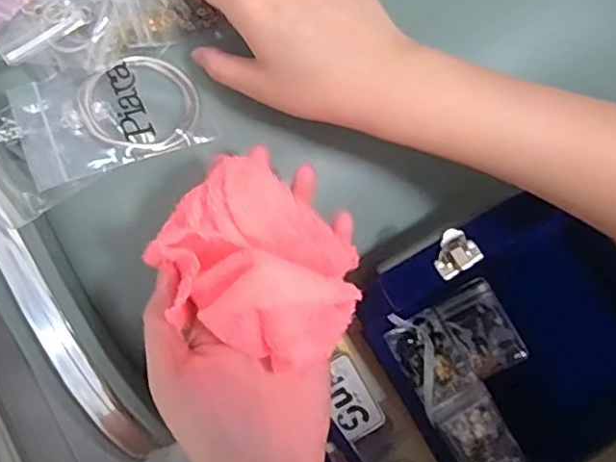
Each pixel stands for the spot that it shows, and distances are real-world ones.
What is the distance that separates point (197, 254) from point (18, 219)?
110 mm

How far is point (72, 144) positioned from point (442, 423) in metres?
0.343

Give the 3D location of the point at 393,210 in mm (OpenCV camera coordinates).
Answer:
(51, -15, 388)

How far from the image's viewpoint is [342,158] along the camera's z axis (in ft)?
1.227

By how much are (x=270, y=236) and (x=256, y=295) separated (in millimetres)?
47

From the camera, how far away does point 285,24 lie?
11.48 inches

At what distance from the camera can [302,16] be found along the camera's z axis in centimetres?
29.0

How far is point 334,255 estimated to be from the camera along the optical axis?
306 mm

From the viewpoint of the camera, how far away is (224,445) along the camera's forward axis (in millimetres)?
267

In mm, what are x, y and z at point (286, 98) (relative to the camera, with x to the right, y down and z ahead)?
(-11, -68, 312)

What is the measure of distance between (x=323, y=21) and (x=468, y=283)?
309 millimetres

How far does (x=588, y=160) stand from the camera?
28.9cm

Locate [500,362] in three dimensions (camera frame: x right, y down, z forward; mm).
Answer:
(151, 100, 521)

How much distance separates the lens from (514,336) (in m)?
0.527

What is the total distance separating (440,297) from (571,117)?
0.261 meters

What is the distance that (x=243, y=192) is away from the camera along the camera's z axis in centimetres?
29.3

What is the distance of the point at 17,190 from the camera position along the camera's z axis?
0.317m
